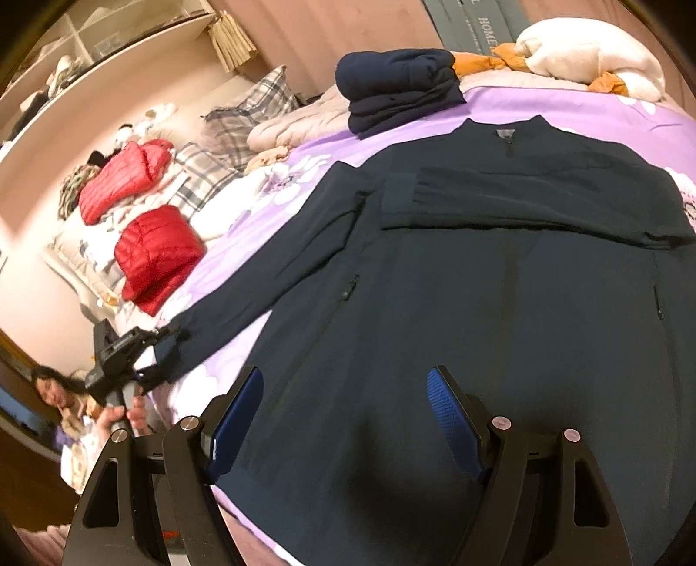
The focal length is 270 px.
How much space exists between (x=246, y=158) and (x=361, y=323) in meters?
1.02

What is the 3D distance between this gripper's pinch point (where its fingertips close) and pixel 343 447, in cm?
8.9

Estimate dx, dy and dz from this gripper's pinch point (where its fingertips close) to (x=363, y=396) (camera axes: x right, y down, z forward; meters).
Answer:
(0.012, 0.039, 0.072)

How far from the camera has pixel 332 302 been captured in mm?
282

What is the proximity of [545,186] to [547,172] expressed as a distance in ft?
0.12

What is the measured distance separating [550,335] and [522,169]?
25.4cm

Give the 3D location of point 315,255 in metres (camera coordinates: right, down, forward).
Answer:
(-0.041, -0.057, 0.337)

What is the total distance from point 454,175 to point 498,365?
251 millimetres

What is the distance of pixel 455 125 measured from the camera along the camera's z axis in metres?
0.46

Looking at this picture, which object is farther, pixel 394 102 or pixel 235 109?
pixel 235 109

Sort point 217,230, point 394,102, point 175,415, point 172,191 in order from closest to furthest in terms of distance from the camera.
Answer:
point 175,415 → point 394,102 → point 217,230 → point 172,191

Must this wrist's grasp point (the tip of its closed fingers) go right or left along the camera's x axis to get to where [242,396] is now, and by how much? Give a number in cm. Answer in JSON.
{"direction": "left", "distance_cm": 3.9}

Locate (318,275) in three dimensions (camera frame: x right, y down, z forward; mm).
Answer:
(-34, -29, 322)

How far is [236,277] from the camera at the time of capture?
41.1 cm

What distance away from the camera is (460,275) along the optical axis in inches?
9.11

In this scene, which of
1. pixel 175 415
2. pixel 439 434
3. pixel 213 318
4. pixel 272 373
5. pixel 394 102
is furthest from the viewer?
pixel 394 102

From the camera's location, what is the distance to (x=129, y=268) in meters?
0.48

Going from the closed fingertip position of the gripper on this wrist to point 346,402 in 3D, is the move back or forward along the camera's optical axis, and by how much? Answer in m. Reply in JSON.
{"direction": "forward", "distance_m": 0.075}

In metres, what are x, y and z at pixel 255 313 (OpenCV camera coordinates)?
(-0.117, 0.018, 0.332)

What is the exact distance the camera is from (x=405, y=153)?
41.5 centimetres

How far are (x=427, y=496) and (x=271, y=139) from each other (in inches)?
40.82

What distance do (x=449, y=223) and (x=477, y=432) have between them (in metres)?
0.25

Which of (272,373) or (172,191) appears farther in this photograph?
(172,191)

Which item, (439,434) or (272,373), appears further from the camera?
(272,373)

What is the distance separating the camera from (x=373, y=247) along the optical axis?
308 millimetres

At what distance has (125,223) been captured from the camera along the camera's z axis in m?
0.62

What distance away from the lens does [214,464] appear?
0.06 m
